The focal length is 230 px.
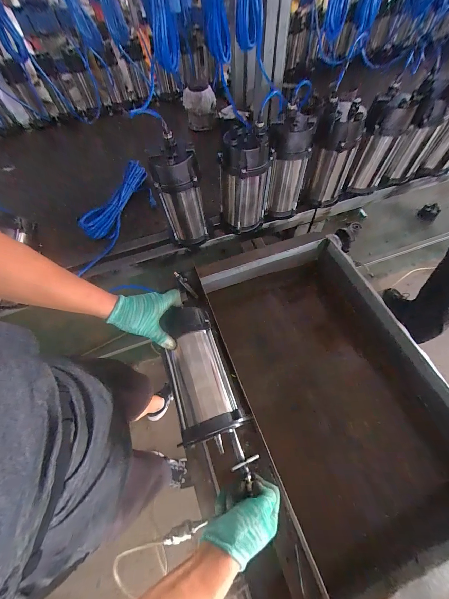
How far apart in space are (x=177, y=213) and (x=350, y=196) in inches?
23.41

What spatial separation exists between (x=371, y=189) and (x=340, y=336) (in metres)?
0.511

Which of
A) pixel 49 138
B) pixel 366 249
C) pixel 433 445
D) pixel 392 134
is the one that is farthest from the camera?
pixel 366 249

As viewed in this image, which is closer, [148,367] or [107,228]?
[107,228]

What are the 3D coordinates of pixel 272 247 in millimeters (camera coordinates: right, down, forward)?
(146, -159, 721)

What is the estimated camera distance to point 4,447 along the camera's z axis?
0.230 m

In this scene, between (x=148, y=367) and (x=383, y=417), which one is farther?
(x=148, y=367)

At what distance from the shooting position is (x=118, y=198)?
0.827m

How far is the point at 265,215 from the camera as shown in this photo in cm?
76.0

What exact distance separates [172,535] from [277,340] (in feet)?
1.980

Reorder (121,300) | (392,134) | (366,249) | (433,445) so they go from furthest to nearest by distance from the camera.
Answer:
(366,249), (392,134), (433,445), (121,300)

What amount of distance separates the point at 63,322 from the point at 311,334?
1347 millimetres

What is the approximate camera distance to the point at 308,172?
71.9 centimetres

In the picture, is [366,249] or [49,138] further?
[366,249]

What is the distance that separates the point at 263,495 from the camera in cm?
36.1

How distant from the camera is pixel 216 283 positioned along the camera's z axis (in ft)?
2.383

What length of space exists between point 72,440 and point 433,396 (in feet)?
2.709

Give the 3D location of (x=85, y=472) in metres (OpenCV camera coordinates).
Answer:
(-0.196, 0.244, 0.332)

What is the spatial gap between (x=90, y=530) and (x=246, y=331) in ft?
2.056

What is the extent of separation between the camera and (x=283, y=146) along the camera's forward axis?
1.926ft

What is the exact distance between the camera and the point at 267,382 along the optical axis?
820 mm

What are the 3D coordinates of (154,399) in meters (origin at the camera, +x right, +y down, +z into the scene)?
(-0.334, 0.474, 1.112)

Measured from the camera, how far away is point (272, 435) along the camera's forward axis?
74.3cm
